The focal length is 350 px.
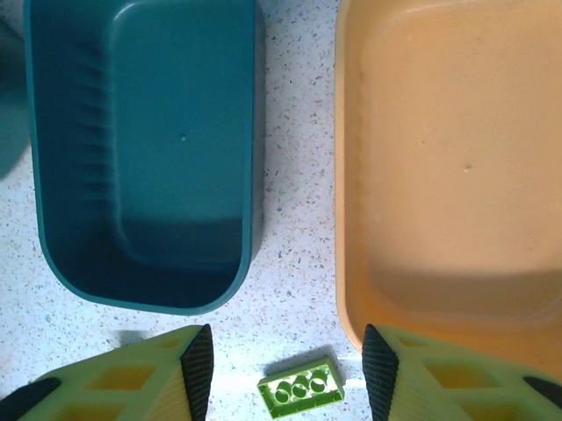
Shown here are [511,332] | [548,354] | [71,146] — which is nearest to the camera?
[548,354]

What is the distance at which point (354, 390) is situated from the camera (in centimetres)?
27.2

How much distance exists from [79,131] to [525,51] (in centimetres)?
33.2

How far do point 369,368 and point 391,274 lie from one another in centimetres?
17.4

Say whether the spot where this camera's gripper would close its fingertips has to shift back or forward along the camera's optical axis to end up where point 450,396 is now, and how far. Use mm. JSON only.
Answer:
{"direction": "back", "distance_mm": 37}

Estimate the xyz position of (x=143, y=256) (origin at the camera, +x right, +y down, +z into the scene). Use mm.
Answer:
(-122, 37, 302)

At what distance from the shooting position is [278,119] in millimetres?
261

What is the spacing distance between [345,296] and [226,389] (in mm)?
171

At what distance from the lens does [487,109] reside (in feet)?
0.737

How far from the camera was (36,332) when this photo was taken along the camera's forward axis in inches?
13.74

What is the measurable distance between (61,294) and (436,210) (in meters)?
0.349

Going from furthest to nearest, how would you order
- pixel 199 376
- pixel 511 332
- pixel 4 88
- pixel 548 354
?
pixel 4 88 > pixel 511 332 > pixel 548 354 > pixel 199 376

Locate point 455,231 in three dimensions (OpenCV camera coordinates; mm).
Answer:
(121, 12, 238)

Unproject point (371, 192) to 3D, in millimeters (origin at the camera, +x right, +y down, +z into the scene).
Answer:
(65, -16, 248)

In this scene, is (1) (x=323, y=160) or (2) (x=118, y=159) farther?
(2) (x=118, y=159)

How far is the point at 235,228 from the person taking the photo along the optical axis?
10.89 inches

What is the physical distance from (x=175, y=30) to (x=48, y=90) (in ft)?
0.350

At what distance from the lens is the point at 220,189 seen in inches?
10.86

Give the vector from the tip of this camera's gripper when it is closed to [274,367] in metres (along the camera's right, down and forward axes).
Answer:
(-0.008, 0.094, 0.194)

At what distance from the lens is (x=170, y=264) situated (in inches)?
11.65

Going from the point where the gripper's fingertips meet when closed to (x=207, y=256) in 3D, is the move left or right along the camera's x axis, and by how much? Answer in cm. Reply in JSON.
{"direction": "left", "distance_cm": 6.3}

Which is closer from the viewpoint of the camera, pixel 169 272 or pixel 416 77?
pixel 416 77

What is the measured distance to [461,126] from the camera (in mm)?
229

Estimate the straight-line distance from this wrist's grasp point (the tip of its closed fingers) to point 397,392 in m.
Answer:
0.033

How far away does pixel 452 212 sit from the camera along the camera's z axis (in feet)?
0.776

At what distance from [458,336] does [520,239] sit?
78 millimetres

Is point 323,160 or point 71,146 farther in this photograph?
point 71,146
